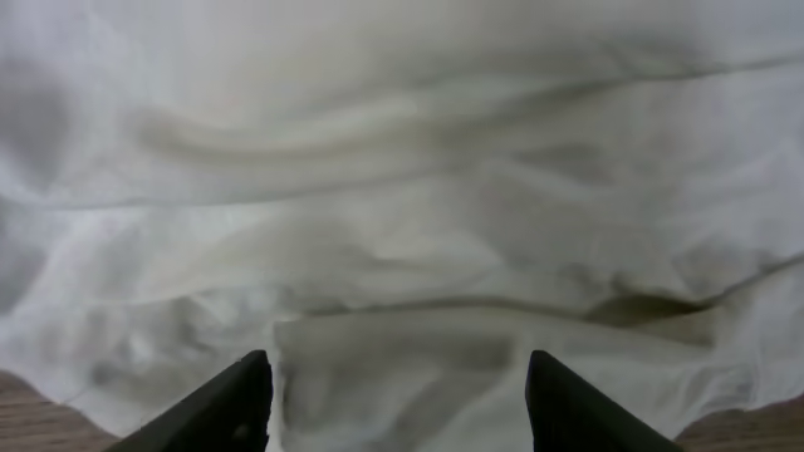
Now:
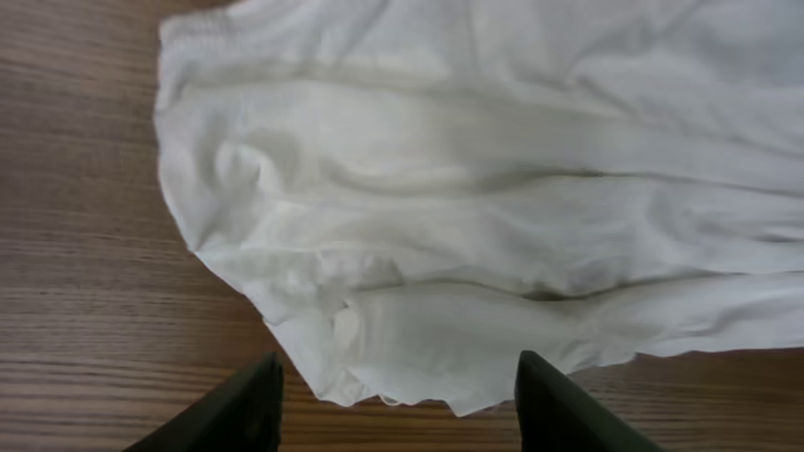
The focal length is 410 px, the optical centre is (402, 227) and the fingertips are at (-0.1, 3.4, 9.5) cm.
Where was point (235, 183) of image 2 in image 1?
out of view
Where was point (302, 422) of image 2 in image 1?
out of view
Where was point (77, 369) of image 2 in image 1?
out of view
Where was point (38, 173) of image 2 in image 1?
out of view
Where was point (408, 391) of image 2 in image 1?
out of view
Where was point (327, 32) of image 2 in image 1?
out of view
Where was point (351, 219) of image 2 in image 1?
[239, 225]
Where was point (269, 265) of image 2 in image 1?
[87, 335]
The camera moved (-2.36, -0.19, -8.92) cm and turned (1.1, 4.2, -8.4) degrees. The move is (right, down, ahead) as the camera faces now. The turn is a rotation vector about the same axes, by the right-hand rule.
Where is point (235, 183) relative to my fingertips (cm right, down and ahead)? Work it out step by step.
Match in image 1: out of view, so can't triangulate
Estimated depth ≈ 17.7 cm
Right of the camera = (x - centre x) · depth / focal length = (235 - 402) · 17.7 / 410 = -7.2 cm
Down from the camera = (y - centre y) · depth / focal length = (183 - 227) · 17.7 / 410 = -1.9 cm
Offset = (right, down, depth) - fingertips = (-7.2, -1.9, 17.7) - (-0.1, 3.4, 9.5) = (-7.1, -5.3, 8.2) cm
If I closed now, would that point be between the fingertips? no
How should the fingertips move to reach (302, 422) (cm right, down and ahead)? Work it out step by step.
Match in image 1: out of view, so can't triangulate
Estimated depth ≈ 22.0 cm
Right of the camera = (x - centre x) · depth / focal length = (302 - 402) · 22.0 / 410 = -5.4 cm
Down from the camera = (y - centre y) · depth / focal length = (422 - 227) · 22.0 / 410 = 10.5 cm
Offset = (right, down, depth) - fingertips = (-5.4, 10.5, 22.0) - (-0.1, 3.4, 9.5) = (-5.3, 7.1, 12.5) cm
If I closed now, would that point be between the fingertips? no
